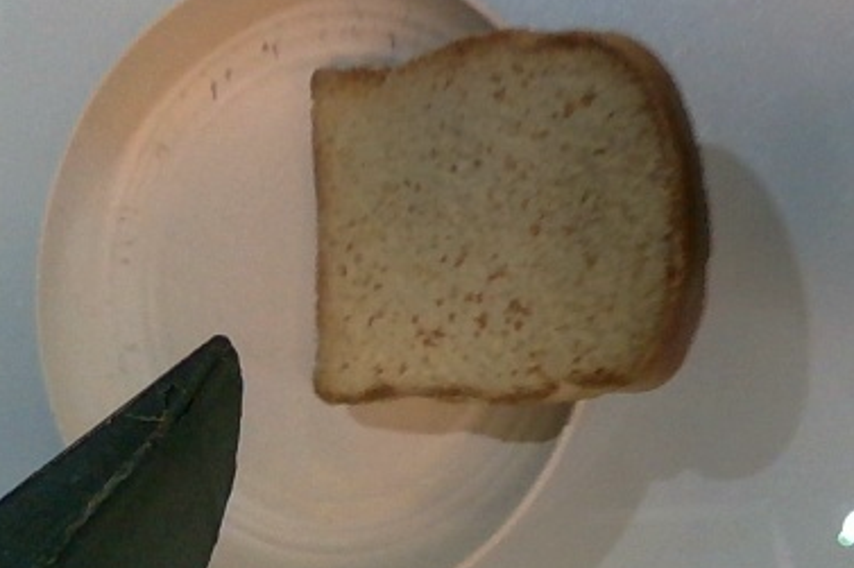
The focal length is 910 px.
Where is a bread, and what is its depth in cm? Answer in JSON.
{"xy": [515, 209], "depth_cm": 26.2}
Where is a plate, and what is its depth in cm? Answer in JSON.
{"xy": [177, 243], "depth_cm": 34.5}
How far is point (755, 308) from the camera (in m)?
0.283
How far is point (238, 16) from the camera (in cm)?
33.8
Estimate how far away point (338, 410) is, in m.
0.318
